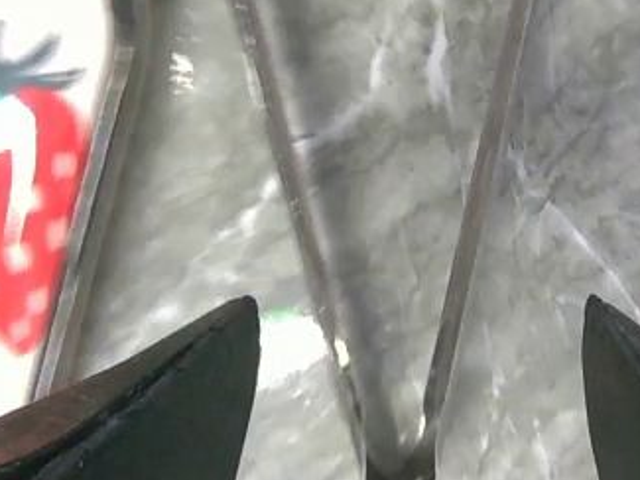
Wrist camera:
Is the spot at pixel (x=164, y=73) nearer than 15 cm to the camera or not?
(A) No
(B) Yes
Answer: (A) No
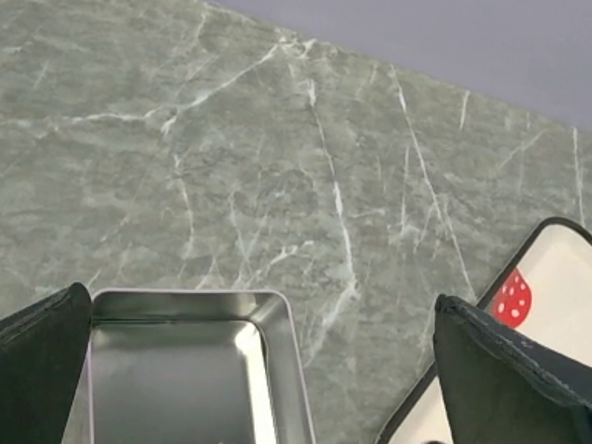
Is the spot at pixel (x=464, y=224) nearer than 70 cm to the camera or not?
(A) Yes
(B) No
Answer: (A) Yes
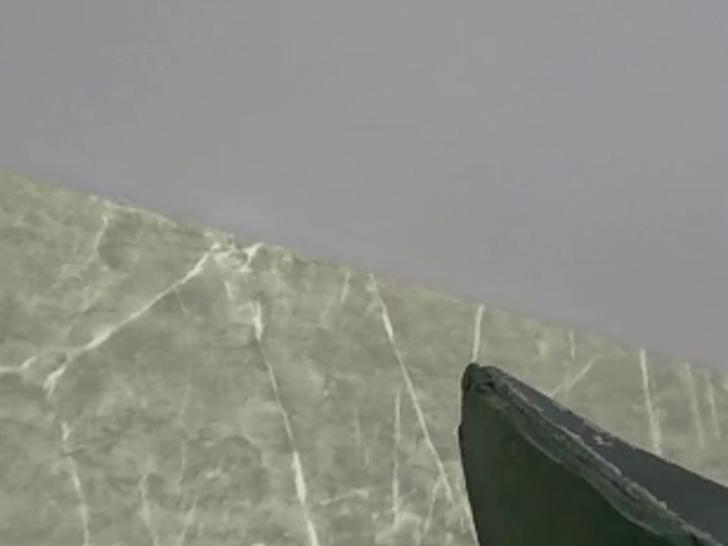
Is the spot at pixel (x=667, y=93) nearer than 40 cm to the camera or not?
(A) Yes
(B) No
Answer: (B) No
